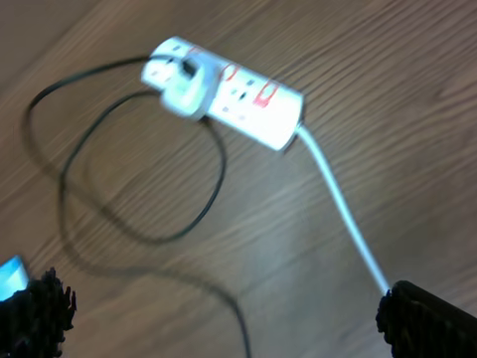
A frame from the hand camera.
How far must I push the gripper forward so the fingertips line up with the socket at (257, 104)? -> 29.2 centimetres
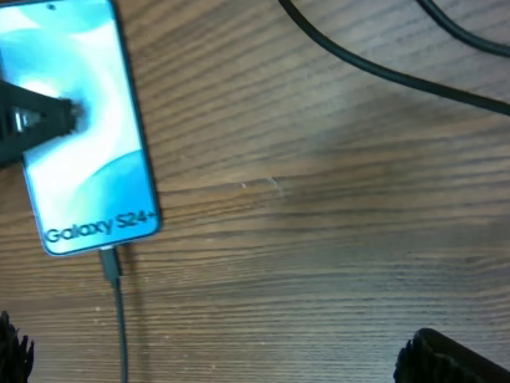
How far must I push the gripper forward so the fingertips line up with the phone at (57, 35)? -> 20.0 centimetres
